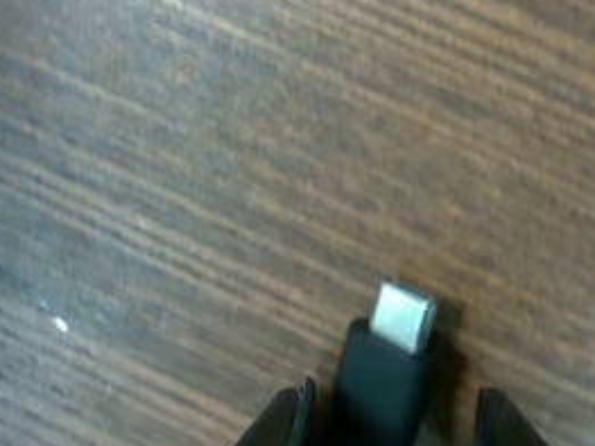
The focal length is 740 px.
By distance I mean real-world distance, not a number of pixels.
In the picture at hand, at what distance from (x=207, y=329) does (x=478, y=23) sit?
5.4cm

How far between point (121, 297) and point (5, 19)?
40mm

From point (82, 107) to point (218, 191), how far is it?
21 mm

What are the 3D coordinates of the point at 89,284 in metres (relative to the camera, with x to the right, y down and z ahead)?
(-0.028, 0.008, 0.106)

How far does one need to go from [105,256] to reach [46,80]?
0.081 feet

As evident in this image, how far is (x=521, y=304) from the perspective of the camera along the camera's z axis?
92 mm

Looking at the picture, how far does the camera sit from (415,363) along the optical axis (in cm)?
9.2

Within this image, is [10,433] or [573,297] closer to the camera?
[573,297]

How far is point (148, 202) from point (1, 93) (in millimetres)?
24

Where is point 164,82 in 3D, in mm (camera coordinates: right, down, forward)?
(-17, -18, 96)

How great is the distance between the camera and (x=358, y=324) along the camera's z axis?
0.313 feet

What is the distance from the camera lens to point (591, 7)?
80 mm

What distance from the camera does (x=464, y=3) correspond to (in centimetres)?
8.4

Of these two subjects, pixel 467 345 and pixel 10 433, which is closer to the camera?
pixel 467 345

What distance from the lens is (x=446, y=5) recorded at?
8.5 cm

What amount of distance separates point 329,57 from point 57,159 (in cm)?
4.0

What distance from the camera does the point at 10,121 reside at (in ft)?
0.337

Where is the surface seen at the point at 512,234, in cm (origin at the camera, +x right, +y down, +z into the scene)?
(2.7, 0.1, 9.0)

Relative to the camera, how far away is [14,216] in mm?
106

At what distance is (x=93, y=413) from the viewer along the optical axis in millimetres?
111
